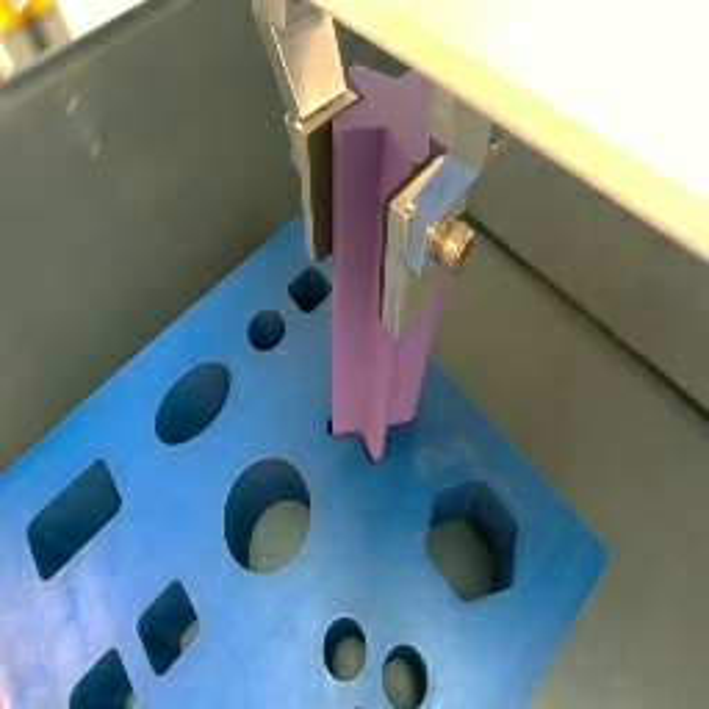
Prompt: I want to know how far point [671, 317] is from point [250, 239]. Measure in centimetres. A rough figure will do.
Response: Roughly 29 cm

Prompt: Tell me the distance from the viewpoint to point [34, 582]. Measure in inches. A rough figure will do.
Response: Roughly 8 in

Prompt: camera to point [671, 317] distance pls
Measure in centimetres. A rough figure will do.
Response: Roughly 27 cm

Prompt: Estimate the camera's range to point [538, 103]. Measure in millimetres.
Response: Roughly 67 mm

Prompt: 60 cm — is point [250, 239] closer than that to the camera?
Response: Yes

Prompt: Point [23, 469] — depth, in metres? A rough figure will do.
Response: Roughly 0.23 m

